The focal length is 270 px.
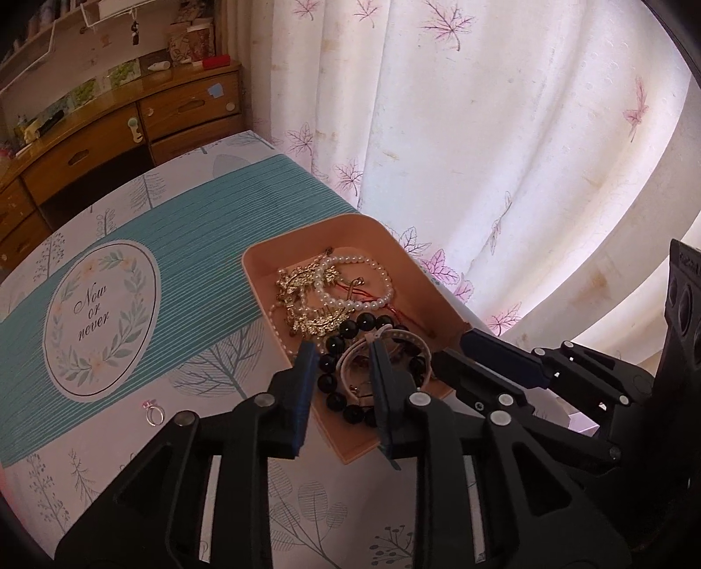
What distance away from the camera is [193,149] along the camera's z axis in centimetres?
74.9

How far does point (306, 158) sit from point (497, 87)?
0.544 meters

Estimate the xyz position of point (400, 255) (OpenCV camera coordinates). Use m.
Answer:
(0.051, -0.017, 0.235)

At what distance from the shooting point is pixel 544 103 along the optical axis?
7.52 inches

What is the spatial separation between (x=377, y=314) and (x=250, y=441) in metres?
0.183

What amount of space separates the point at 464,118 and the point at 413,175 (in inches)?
4.42

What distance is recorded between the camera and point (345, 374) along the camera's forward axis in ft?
0.610

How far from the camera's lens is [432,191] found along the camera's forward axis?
1.176ft

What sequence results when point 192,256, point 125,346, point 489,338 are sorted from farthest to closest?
point 192,256
point 125,346
point 489,338

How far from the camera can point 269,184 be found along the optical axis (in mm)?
339

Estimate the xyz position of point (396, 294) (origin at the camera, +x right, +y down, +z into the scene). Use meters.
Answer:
(0.050, 0.019, 0.249)

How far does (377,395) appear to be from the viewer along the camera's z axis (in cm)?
8.3

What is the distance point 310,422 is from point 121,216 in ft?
1.213

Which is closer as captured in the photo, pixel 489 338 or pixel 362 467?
pixel 489 338

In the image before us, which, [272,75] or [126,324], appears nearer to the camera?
[126,324]

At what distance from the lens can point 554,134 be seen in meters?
0.166

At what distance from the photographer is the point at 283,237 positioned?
0.750ft

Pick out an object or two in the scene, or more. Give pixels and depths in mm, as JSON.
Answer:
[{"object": "pink plastic jewelry tray", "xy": [285, 258], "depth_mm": 247}]
